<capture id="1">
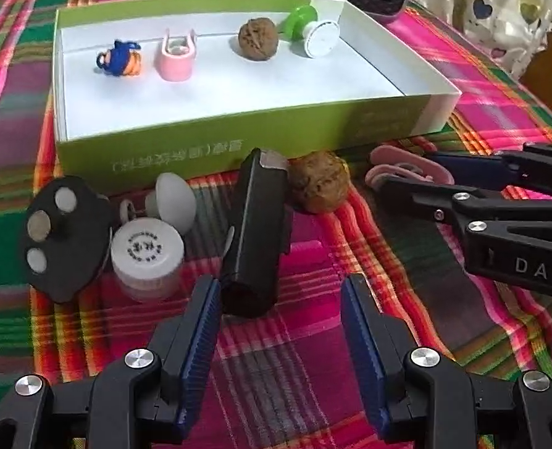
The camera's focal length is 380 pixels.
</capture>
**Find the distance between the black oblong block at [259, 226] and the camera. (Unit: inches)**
5.4

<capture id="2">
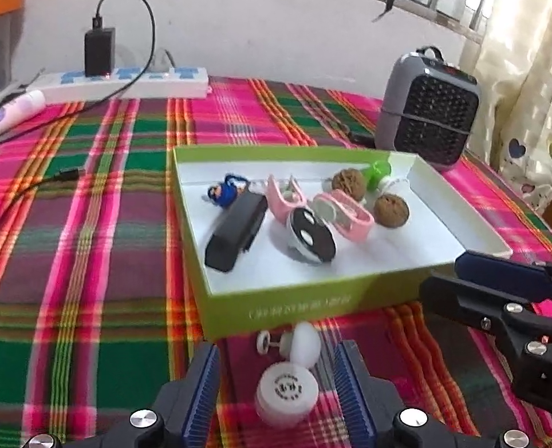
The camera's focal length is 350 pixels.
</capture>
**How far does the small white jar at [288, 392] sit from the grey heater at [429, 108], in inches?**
12.9

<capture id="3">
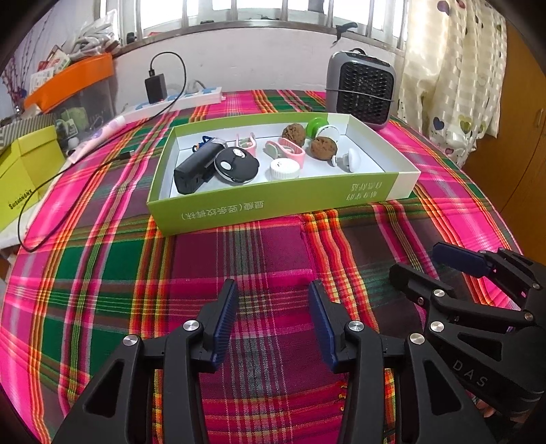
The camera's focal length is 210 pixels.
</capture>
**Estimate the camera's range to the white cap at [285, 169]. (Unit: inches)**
6.9

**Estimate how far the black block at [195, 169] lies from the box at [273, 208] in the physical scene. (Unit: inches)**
3.0

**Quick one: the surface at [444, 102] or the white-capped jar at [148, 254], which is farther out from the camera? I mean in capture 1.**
surface at [444, 102]

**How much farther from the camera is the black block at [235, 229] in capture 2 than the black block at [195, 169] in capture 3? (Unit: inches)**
1.4

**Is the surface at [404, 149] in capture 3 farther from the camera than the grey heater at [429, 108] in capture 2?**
no

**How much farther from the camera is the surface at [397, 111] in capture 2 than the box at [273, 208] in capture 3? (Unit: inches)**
7.8

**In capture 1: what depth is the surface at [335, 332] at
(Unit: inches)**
5.7

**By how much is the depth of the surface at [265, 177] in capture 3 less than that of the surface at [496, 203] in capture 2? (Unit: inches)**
7.5

